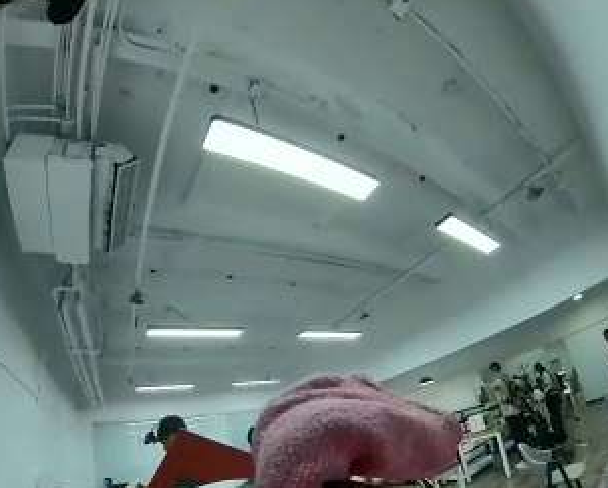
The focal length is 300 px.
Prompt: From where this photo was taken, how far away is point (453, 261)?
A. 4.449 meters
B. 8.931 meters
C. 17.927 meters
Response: A

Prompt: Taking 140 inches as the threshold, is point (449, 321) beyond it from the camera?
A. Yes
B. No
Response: A

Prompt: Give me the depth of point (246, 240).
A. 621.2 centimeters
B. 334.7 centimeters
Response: B

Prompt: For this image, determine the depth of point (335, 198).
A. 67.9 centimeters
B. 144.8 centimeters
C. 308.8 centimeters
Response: C

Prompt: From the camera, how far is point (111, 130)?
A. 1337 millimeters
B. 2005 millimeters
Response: B

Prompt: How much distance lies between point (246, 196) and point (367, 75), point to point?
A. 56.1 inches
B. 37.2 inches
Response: A

